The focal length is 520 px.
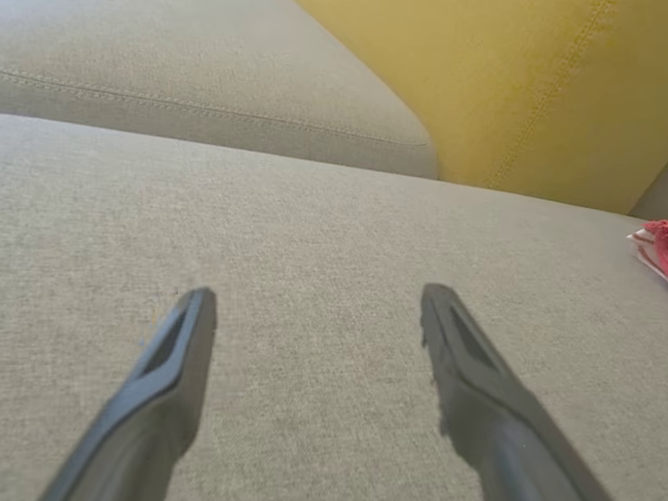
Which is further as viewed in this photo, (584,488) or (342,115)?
(342,115)

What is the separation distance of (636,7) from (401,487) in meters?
0.597

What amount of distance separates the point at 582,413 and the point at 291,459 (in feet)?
0.458

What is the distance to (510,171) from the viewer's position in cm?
66.2

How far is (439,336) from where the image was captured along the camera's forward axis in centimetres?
9.2

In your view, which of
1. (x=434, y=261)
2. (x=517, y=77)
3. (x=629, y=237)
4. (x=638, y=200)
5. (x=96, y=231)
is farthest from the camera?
(x=638, y=200)

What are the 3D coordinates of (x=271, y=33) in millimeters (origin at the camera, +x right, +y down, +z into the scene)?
(-83, -286, 686)

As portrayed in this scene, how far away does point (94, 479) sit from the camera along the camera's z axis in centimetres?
6.4

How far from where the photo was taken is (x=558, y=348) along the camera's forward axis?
0.263 metres

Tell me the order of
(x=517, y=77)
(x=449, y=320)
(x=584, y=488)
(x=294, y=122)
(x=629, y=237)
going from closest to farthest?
(x=584, y=488), (x=449, y=320), (x=629, y=237), (x=294, y=122), (x=517, y=77)

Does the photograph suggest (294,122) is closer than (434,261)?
No

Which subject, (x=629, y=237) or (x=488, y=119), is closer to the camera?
(x=629, y=237)

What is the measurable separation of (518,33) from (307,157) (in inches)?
11.81

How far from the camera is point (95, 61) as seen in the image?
18.33 inches

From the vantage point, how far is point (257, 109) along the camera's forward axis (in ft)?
1.744

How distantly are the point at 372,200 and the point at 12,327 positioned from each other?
23.1 cm

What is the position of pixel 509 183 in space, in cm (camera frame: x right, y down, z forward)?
(22.3, -8.5, 67.0)

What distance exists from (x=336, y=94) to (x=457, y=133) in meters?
0.189

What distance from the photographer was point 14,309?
172 mm

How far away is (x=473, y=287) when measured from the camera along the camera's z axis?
28.5 cm

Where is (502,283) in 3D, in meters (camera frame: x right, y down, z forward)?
(0.096, 0.019, 0.301)

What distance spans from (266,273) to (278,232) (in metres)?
0.039

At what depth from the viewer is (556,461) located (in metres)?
0.067
